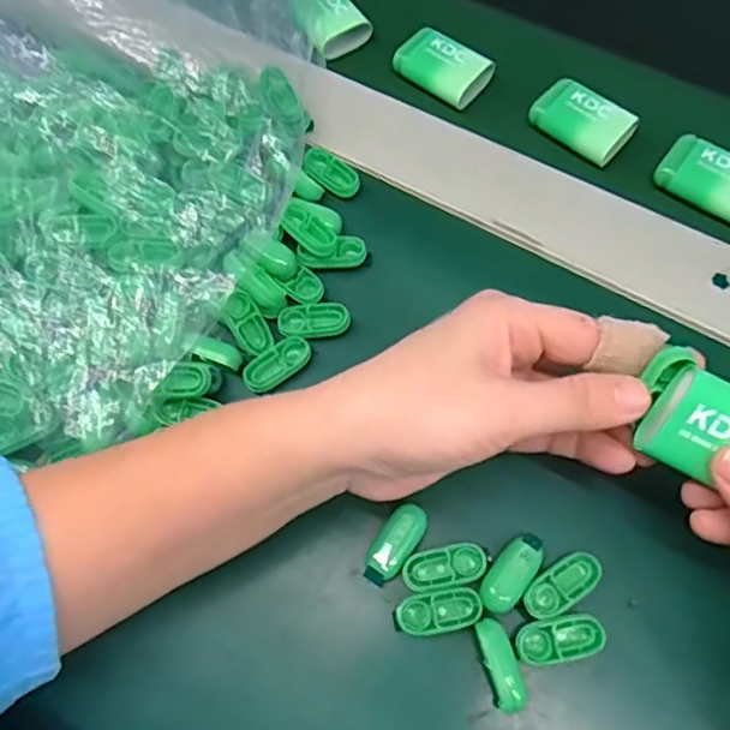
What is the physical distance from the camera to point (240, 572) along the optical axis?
287 mm

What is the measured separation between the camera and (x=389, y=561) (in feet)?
0.921

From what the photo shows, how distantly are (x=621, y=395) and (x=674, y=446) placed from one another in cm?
2.4

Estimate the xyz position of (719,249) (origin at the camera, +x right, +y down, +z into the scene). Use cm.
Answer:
(17.5, -5.7, 33.3)

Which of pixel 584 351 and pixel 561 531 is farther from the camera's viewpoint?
pixel 561 531

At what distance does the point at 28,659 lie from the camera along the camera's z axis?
232 mm

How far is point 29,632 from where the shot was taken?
0.742 ft

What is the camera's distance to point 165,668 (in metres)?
0.274

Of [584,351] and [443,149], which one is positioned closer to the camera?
[584,351]

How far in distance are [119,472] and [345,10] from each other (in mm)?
305

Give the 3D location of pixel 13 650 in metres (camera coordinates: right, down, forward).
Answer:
(-0.118, 0.096, 0.226)

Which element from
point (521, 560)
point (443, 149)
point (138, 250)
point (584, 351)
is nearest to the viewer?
point (584, 351)

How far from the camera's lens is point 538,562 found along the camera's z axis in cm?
27.7

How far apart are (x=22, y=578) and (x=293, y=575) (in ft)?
0.359

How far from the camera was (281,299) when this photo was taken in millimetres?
322

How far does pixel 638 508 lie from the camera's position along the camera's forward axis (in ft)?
0.937

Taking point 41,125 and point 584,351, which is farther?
point 41,125

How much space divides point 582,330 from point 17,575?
208mm

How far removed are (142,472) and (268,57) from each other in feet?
0.816

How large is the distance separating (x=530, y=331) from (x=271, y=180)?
152 millimetres

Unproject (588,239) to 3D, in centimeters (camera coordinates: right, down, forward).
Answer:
(11.3, -6.3, 34.0)

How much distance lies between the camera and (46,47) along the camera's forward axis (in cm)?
34.1

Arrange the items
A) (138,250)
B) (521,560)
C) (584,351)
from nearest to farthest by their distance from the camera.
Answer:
(584,351) < (521,560) < (138,250)
